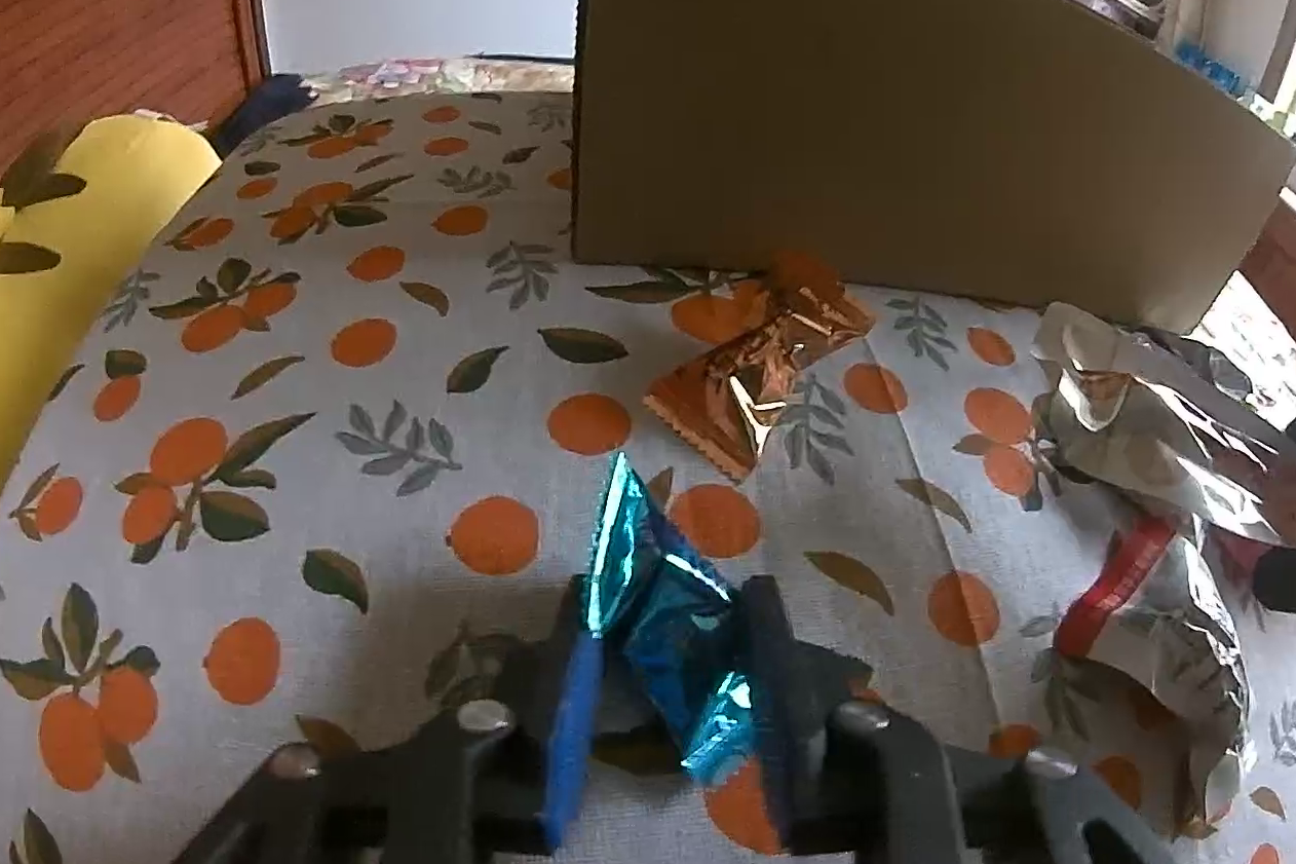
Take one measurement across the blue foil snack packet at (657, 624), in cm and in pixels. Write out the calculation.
Actual span ≈ 2.3 cm
Opposite edges: (619, 651), (722, 579)
Apparent span = sqrt((722 - 619)^2 + (651 - 579)^2) = 126 px
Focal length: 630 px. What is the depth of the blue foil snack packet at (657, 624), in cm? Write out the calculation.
Depth = focal length * actual span / apparent span = 630 * 2.3 / 126 = 11.5 cm
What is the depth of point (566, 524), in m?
0.142
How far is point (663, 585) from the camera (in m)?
0.109
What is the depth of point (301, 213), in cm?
21.3
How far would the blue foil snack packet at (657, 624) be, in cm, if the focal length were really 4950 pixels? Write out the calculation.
Depth = focal length * actual span / apparent span = 4950 * 2.3 / 126 = 90.4 cm
